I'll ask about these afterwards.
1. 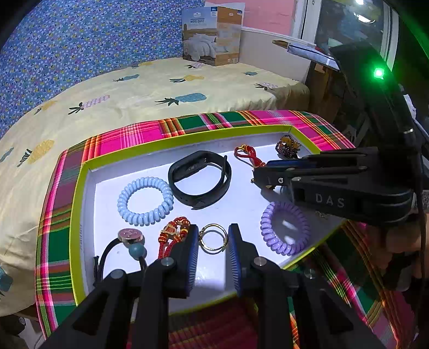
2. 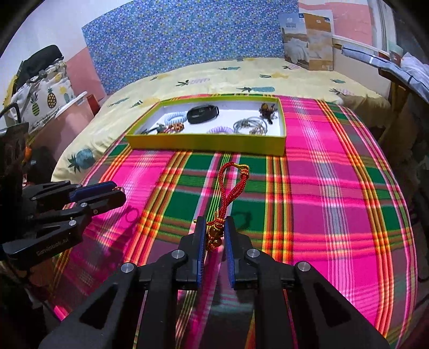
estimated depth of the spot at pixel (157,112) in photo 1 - 432 mm.
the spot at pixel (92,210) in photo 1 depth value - 131 mm.
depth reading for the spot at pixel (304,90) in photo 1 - 899 mm.
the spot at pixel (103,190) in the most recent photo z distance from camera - 160 mm.
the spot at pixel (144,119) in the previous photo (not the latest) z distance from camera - 396 mm.
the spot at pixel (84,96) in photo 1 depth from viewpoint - 588 mm.
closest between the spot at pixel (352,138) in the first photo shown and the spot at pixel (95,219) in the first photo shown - The spot at pixel (95,219) in the first photo shown.
